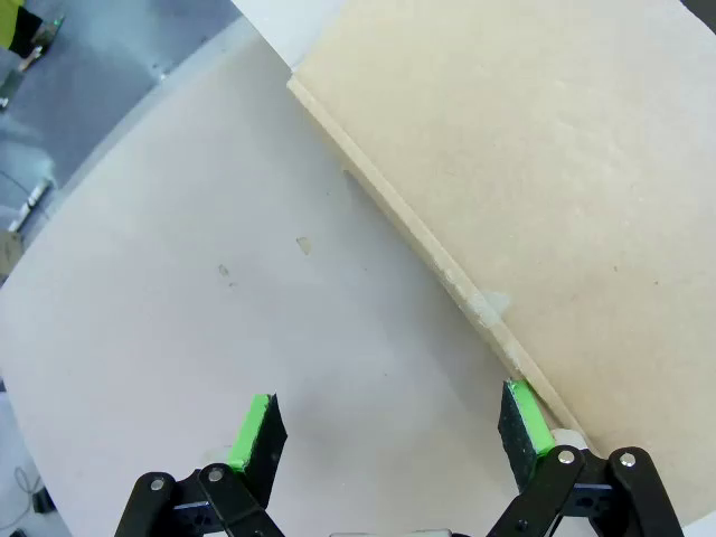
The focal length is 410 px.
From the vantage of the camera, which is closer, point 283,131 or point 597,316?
point 597,316

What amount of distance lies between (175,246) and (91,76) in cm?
189.8

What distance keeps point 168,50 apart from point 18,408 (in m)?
1.585

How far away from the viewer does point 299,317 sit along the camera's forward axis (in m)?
0.253

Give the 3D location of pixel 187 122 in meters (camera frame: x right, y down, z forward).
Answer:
(-0.138, -0.123, 0.293)

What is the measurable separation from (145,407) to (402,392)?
194mm

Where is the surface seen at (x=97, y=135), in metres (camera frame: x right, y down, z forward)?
(-1.131, -0.603, 1.440)

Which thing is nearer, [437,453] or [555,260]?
[555,260]

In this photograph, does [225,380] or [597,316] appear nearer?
[597,316]

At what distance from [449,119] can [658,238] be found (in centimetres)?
7.6

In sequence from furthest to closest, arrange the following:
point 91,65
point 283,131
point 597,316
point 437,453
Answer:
point 91,65
point 283,131
point 437,453
point 597,316

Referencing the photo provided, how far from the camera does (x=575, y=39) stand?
0.314ft

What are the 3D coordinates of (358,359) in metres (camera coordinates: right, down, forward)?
(0.000, 0.051, 0.242)

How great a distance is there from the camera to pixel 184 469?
257mm

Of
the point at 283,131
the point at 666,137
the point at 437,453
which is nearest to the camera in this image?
the point at 666,137

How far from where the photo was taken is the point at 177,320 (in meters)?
0.271

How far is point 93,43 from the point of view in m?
1.482

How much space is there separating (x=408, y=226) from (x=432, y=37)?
0.067m

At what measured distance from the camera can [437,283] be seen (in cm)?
23.8

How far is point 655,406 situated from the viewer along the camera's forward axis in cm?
10.2

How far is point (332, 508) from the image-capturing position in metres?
0.233

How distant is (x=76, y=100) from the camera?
4.898 feet

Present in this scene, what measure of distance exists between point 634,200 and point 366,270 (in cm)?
16.9
